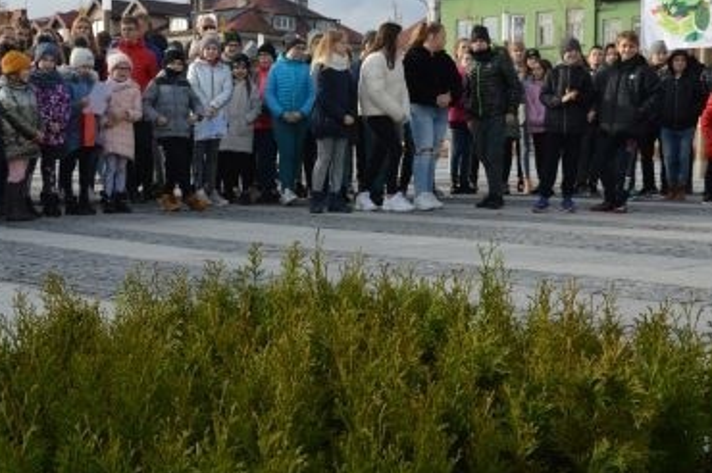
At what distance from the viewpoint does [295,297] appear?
448cm

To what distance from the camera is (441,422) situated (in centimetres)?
318

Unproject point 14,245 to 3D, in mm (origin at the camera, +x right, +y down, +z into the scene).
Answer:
(-3111, 80, 10986)

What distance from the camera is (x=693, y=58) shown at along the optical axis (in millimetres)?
16755

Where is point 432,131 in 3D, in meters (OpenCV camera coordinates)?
(0.92, -1.28, 14.97)

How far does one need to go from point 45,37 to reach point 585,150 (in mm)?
7274

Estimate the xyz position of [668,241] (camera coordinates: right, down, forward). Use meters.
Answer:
(2.87, 0.04, 11.42)

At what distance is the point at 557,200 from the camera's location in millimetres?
16432

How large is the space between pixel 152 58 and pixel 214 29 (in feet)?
3.71

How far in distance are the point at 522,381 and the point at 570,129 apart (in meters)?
11.9

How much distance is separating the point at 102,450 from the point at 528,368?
4.19ft

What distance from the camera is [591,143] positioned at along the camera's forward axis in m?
16.5

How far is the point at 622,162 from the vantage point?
49.1ft

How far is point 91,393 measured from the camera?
3.19 meters

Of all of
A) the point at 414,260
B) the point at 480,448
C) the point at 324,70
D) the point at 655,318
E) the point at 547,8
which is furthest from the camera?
the point at 547,8

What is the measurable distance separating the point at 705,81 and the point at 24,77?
9.21m

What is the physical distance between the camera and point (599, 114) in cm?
1467

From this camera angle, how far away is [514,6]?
74474 millimetres

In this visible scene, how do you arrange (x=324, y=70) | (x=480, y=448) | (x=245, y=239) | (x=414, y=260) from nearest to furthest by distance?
(x=480, y=448), (x=414, y=260), (x=245, y=239), (x=324, y=70)

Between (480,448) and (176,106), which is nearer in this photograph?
(480,448)

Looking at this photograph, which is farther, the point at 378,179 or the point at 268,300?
the point at 378,179

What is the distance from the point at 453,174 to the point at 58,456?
614 inches
